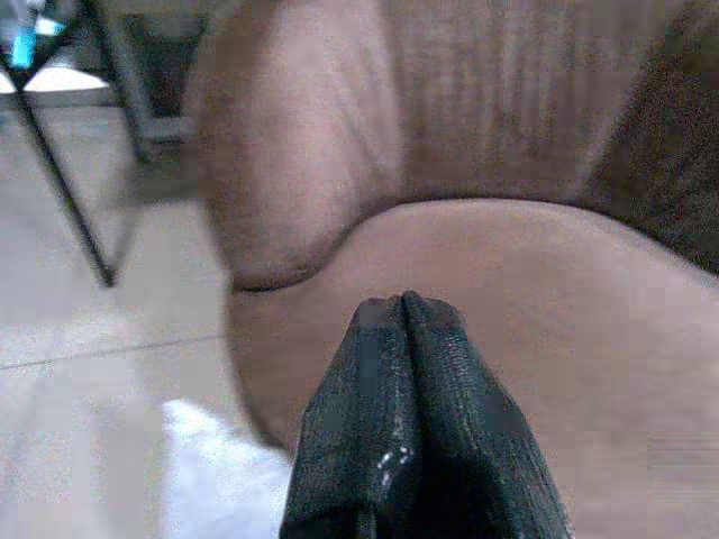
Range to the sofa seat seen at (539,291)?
Approx. 0.59 metres
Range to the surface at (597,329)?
Approx. 0.54 metres
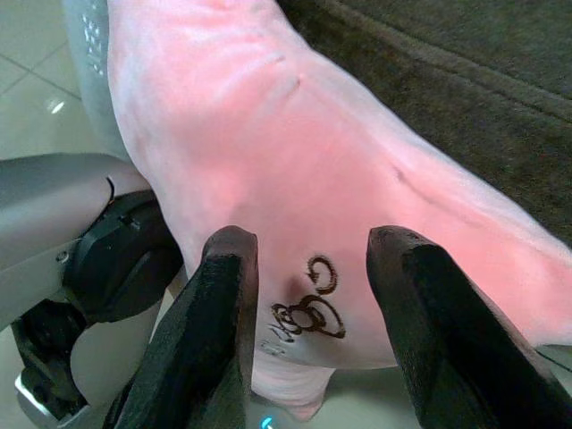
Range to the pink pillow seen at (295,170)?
Approx. 0.13 metres
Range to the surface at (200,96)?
Approx. 0.15 metres
